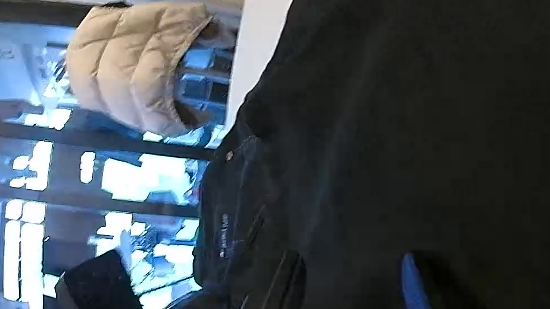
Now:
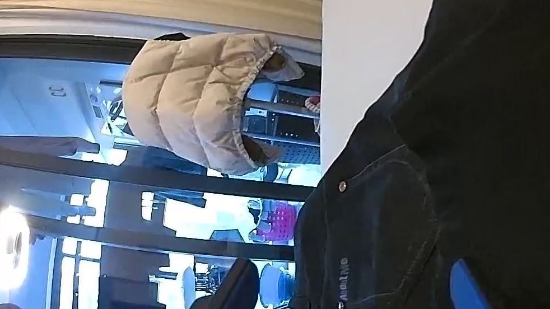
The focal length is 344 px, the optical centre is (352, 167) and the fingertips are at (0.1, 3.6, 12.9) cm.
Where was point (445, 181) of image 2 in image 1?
[272, 159]
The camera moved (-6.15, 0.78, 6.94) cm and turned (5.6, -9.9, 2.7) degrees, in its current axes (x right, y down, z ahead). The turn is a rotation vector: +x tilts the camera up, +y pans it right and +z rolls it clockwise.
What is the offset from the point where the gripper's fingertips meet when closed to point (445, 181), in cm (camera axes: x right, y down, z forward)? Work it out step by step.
In image 1: (272, 159)
Lens distortion: small
With the camera's turn undone = (272, 159) rotated by (-5.6, 9.9, -2.7) degrees = (333, 195)
Shift in x = 333 - 445 = -112 px
Pixels from centre = 333 - 352 = -19 px
Depth = (focal length * move right - pixels from centre * move ahead) / shift = (344 * (-6.15) - (-19) * 6.94) / (-112) = (-2115.6 - (-131.86)) / (-112) = -1983.74 / (-112) = 17.7 cm
Right of the camera = (x - centre x) * depth / focal length = (445 - 352) * 17.7 / 344 = 4.8 cm
Down from the camera = (y - centre y) * depth / focal length = (181 - 167) * 17.7 / 344 = 0.7 cm
From the fingertips = (right, down, depth) - fingertips = (4.8, 0.7, 17.7) - (0.1, 3.6, 12.9) = (4.7, -2.9, 4.8) cm
Between the fingers? no
